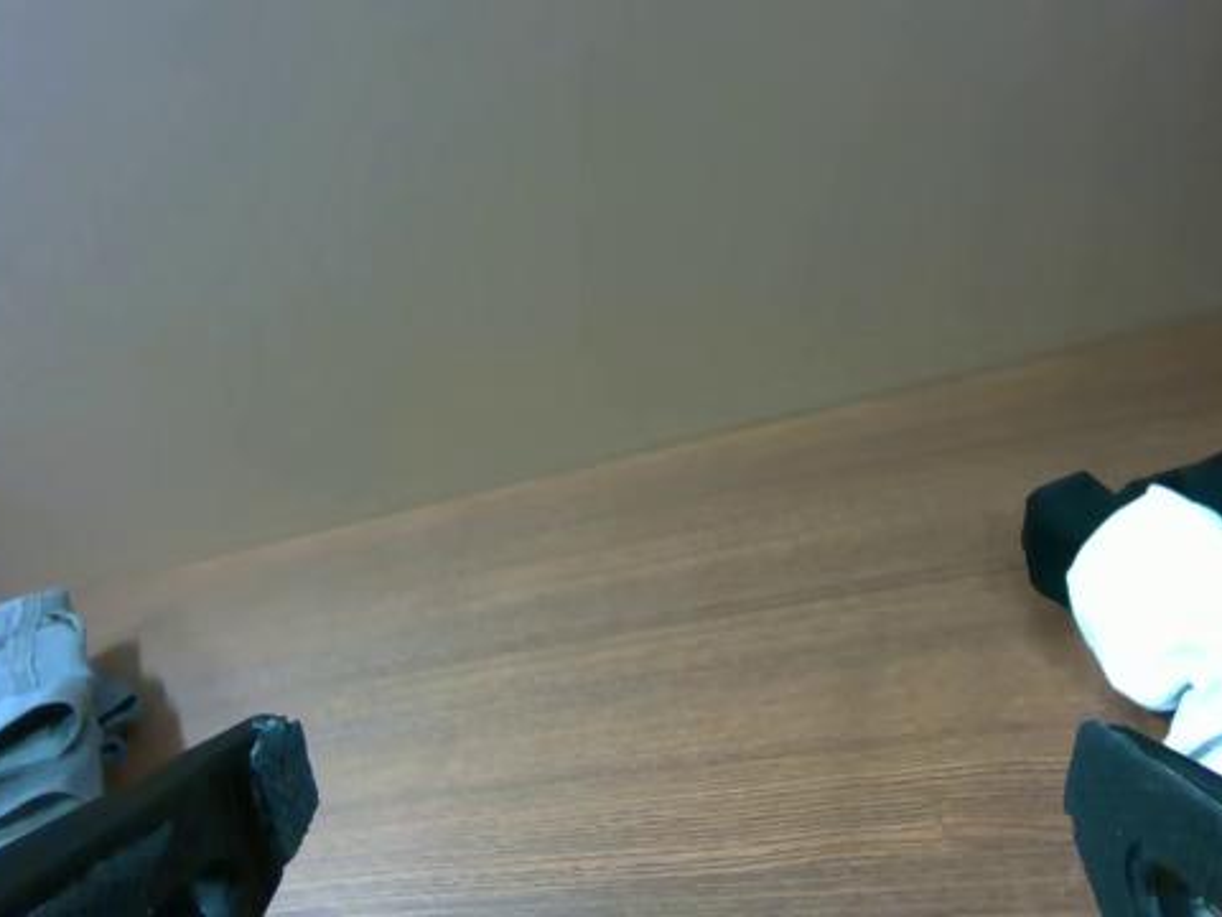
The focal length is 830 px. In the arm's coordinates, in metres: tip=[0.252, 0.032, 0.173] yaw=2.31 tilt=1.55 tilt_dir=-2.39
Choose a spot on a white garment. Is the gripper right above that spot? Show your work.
White garment: at (1202, 653)
Where the gripper would land: below the picture
Gap right in the picture ≈ 0.134 m
Gap up in the picture ≈ 0.157 m
Picture right, in the arm's axes = (cos(yaw), sin(yaw)) = (cos(2.31), sin(2.31)) = (-0.674, 0.739)
Picture up, in the arm's axes = (-sin(yaw), cos(yaw)) = (-0.739, -0.674)
Move = gap right × picture right + gap up × picture up = 0.134 × (-0.674, 0.739) + 0.157 × (-0.739, -0.674) = (-0.206, -0.007) m
Goal = tip + move = (0.252, 0.032) + (-0.206, -0.007) = (0.046, 0.025) m
Distance to move = √((-0.206)² + (-0.007)²) = 0.206 m
Lined up (within 0.02 m)? 0.206 ≥ 0.02, so no
